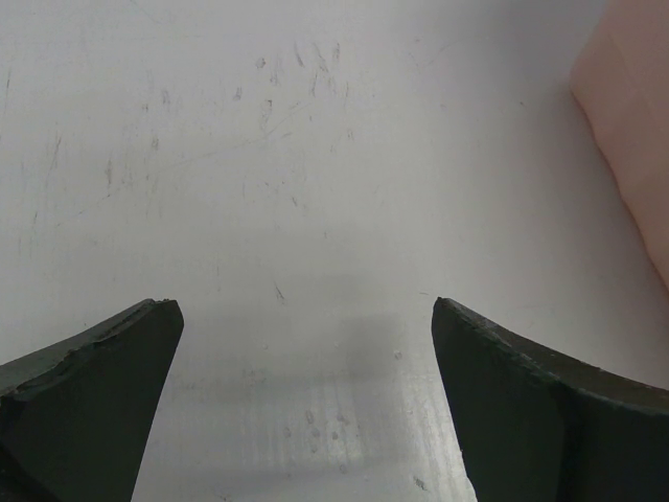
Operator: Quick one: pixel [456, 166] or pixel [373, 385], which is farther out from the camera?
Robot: Pixel [456, 166]
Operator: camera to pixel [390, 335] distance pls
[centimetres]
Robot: ~18.4 cm
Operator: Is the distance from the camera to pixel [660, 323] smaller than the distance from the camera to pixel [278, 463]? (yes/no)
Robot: No
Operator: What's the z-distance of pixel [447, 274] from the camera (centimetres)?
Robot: ~19.5 cm
